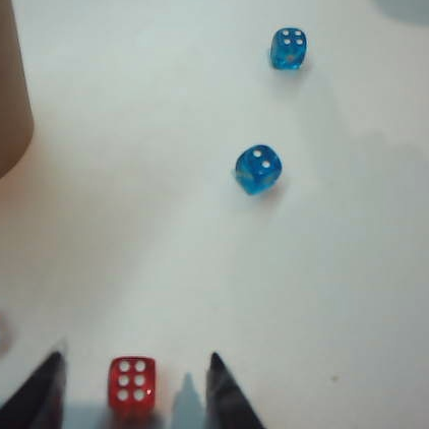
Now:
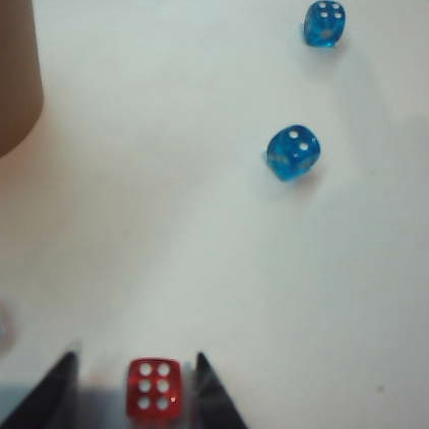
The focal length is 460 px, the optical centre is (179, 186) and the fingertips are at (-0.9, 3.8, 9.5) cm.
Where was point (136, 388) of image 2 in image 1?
[116, 382]
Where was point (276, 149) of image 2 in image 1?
[242, 167]
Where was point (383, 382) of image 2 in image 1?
[338, 373]
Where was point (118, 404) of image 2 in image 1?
[102, 398]
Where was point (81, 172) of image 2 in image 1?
[69, 192]
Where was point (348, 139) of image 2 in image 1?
[309, 155]
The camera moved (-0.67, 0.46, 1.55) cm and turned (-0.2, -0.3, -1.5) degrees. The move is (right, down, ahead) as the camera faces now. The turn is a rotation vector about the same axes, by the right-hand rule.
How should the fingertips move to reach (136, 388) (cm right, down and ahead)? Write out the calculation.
Same point in image 1: (116, 382)
Lens distortion: small
With the camera's turn undone = (116, 382) rotated by (0.2, 0.3, 1.5) degrees = (113, 378)
Shift in x = 113 - 136 = -23 px
Pixels from centre = 113 - 179 = -66 px
Depth = (focal length × move right - pixels from centre × move ahead) / shift = (460 × (-0.67) - (-66) × 1.55) / (-23) = (-308.2 - (-102.3)) / (-23) = -205.9 / (-23) = 9.0 cm
Right of the camera = (x - centre x) × depth / focal length = (136 - 179) × 9.0 / 460 = -0.8 cm
Down from the camera = (y - centre y) × depth / focal length = (388 - 186) × 9.0 / 460 = 4.0 cm
Offset = (right, down, depth) - fingertips = (-0.8, 4.0, 9.0) - (-0.9, 3.8, 9.5) = (0.1, 0.2, -0.5) cm
Would closing now pinch that exact spot? yes
